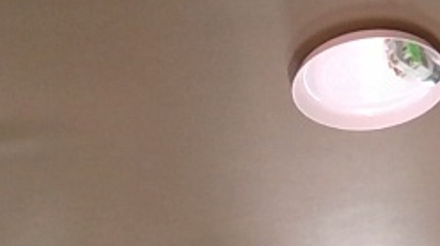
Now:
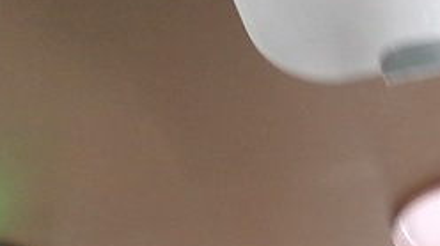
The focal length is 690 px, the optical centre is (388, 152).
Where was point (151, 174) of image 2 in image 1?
out of view
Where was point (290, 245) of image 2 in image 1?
[165, 85]
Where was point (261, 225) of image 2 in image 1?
[130, 59]
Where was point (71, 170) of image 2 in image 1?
out of view
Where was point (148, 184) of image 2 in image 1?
out of view
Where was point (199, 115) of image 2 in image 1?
out of view
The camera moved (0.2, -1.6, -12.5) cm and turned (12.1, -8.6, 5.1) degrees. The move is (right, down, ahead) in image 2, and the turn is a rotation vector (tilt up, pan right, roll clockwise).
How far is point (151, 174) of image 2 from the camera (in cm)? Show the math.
Match in image 1: out of view, so can't triangulate
Depth: about 78.9 cm
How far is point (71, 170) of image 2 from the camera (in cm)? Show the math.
Match in image 1: out of view, so can't triangulate
Depth: about 76.9 cm
